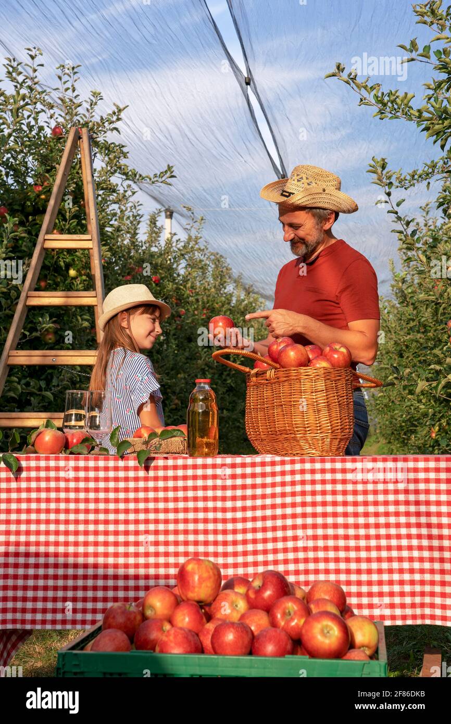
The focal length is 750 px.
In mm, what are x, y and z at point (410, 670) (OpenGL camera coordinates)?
(933, -1559, -3777)

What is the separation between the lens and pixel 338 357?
8.30ft

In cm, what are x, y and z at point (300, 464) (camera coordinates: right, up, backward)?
(24, -33, -240)

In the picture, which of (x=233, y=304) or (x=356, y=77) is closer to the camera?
(x=356, y=77)

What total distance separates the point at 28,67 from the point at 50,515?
4135 mm

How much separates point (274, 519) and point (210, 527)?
0.69 feet

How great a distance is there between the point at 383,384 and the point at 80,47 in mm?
3845

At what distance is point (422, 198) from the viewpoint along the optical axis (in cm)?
657

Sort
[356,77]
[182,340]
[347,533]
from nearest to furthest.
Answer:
[347,533] < [356,77] < [182,340]

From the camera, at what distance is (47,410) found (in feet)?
17.9

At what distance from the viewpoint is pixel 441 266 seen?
360 centimetres

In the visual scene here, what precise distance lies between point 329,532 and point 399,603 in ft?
1.02

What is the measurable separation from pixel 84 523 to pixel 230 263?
8.31 metres

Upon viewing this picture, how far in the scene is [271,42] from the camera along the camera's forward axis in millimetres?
5406

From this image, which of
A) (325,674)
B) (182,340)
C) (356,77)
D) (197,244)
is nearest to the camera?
(325,674)

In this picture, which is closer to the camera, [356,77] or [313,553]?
[313,553]

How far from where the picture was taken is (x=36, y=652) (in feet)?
13.0

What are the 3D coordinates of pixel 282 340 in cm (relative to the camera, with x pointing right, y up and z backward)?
(20, 7, -260)

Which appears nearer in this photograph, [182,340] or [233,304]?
[182,340]

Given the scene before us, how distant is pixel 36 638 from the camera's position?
4242mm

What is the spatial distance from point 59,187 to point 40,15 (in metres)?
1.11

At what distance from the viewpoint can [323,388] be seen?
93.7 inches

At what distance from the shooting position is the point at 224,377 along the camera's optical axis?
10.7 metres
